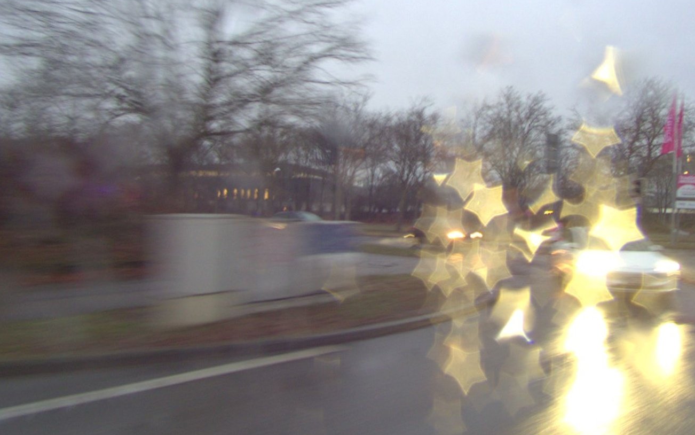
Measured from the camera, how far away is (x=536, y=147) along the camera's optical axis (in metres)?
67.6

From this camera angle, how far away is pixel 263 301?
755 centimetres

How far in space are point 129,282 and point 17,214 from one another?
322 cm

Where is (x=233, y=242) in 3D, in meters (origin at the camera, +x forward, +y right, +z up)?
(7.07, -1.49, -0.32)

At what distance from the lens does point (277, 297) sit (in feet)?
25.4

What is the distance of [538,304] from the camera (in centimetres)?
946

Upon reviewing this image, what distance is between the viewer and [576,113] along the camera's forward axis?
127ft

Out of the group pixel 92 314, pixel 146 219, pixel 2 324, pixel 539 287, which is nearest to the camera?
pixel 2 324

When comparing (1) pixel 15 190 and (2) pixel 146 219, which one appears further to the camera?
(2) pixel 146 219

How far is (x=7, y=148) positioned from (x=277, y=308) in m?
10.9

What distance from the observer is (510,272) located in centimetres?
1540

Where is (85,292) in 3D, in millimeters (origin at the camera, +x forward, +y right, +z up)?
(8975, -4335, -1200)

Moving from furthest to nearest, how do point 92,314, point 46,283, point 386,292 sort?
point 46,283 > point 386,292 > point 92,314

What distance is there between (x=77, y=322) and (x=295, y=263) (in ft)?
9.62

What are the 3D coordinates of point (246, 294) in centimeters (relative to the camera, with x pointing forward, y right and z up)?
(730, -137, -102)

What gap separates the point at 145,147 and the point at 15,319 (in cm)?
1421

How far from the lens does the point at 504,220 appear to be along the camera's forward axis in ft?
233

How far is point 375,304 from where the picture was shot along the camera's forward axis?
8213 millimetres

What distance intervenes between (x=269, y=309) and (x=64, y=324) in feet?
8.49

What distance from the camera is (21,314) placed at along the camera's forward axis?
7.31 metres

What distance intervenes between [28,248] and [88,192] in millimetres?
2422

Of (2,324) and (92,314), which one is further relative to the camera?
(92,314)

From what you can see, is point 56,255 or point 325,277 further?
point 56,255
